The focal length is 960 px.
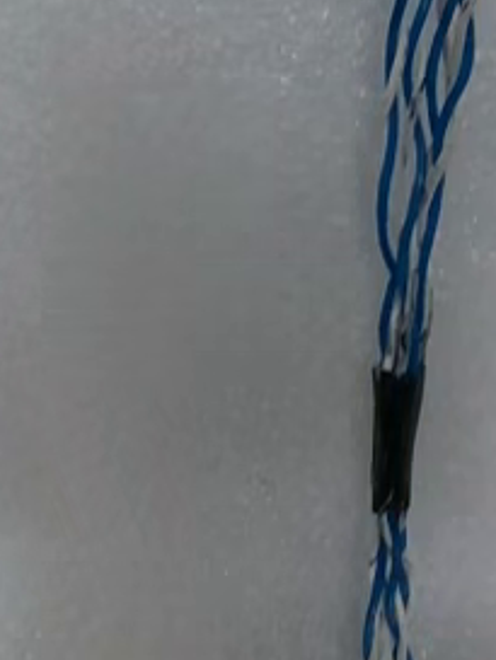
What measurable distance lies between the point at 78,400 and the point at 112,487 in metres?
0.01

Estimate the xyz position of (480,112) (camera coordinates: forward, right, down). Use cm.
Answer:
(10.5, 2.6, -2.5)

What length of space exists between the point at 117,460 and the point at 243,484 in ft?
0.05

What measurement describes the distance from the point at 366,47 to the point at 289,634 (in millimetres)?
78

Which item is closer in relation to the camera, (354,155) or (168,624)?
(354,155)

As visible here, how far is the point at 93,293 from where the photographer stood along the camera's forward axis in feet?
0.38

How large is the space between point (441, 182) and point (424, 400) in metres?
0.03

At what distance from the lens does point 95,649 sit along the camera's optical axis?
134mm

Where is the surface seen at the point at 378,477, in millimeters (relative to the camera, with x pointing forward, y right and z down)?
(123, 17, 19)

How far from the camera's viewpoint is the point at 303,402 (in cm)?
11.9

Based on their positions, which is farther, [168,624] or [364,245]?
[168,624]

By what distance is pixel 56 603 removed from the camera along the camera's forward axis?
0.13 m

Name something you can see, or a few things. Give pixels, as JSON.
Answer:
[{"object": "blue-white cable", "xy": [424, 131]}]

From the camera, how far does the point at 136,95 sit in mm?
106

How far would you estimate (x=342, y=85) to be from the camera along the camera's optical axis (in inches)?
4.12

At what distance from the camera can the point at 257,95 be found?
0.346 feet

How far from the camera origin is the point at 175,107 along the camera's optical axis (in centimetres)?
10.6
